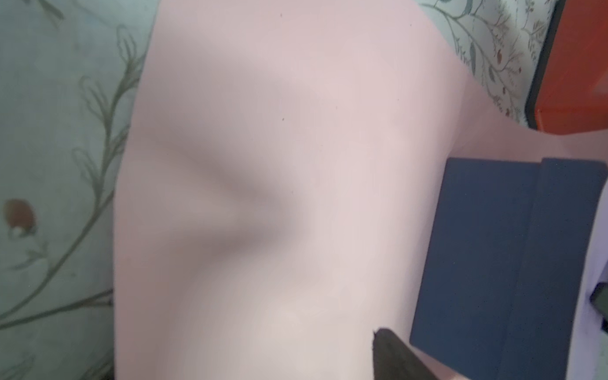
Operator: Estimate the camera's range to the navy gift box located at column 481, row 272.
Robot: 18.8 cm
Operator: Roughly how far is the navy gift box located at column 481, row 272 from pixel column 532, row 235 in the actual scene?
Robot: 3.3 cm
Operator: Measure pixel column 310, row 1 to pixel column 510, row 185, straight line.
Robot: 14.9 cm
